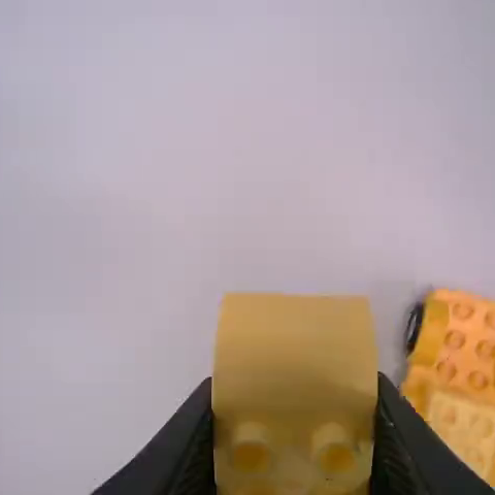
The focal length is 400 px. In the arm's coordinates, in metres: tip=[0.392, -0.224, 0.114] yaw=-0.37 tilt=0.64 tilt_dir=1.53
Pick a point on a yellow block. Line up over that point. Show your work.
Yellow block: pixel (294, 356)
Going straight down, the gripper lands at: (294, 397)
Gap right in the image ≈ 0.004 m
Gap up in the image ≈ 0.011 m
Image right, in the arm's axes = (cos(yaw), sin(yaw)) = (cos(-0.37), sin(-0.37)) = (0.932, -0.362)
Image up, in the arm's axes = (-sin(yaw), cos(yaw)) = (0.362, 0.932)
Move = gap right × image right + gap up × image up = 0.004 × (0.932, -0.362) + 0.011 × (0.362, 0.932) = (0.008, 0.009) m
Goal = tip + move = (0.392, -0.224) + (0.008, 0.009) = (0.400, -0.215) m
Length of the move = √(0.008² + 0.009²) = 0.012 m
Lined up to begin with (within 0.02 m)? 0.012 < 0.02, so yes
